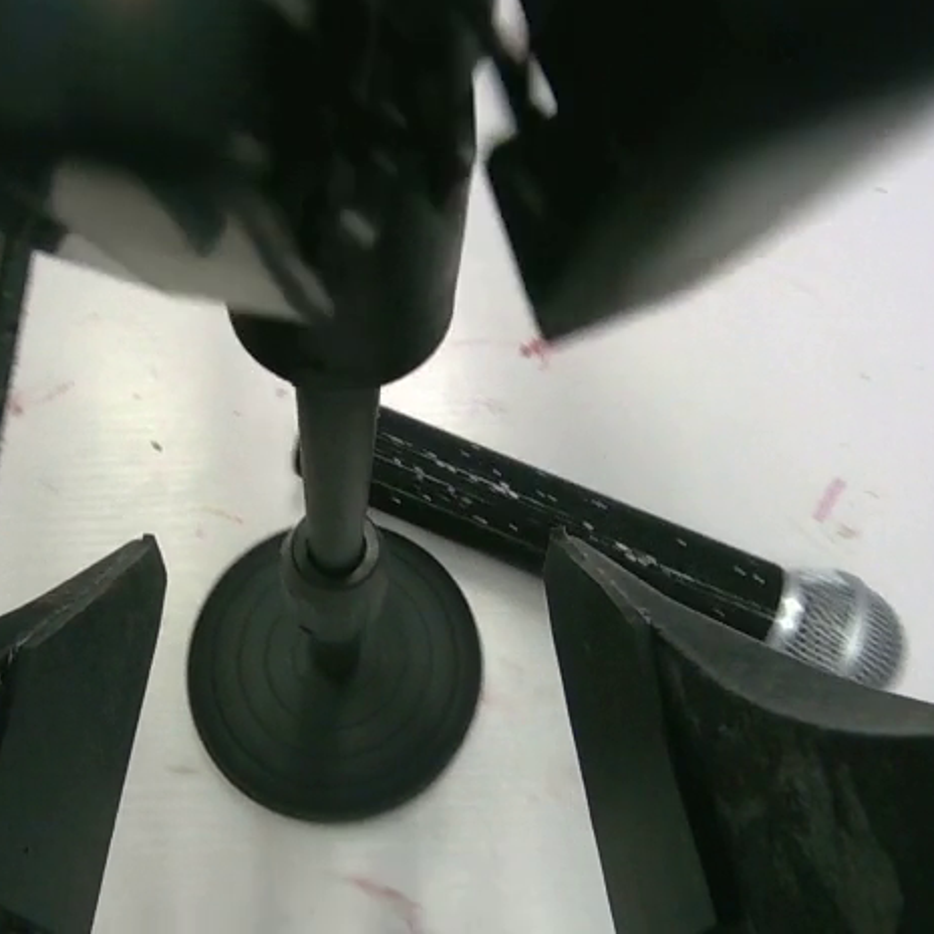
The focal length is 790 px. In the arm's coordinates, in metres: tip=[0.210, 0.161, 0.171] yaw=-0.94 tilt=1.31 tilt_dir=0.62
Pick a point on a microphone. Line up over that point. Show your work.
Microphone: pixel (498, 506)
Spot straight below the gripper: (348, 688)
Offset right in the image ≈ 0.054 m
Offset up in the image ≈ 0.061 m
Image right, in the arm's axes = (cos(yaw), sin(yaw)) = (cos(-0.94), sin(-0.94)) = (0.590, -0.808)
Image up, in the arm's axes = (-sin(yaw), cos(yaw)) = (0.808, 0.590)
Move = offset right · image right + offset up · image up = 0.054 · (0.590, -0.808) + 0.061 · (0.808, 0.590) = (0.081, -0.008) m
Target = tip + move = (0.210, 0.161) + (0.081, -0.008) = (0.291, 0.153) m
Distance to move = √(0.081² + (-0.008)²) = 0.081 m
Lined up already (within 0.02 m)? 0.081 ≥ 0.02, so no
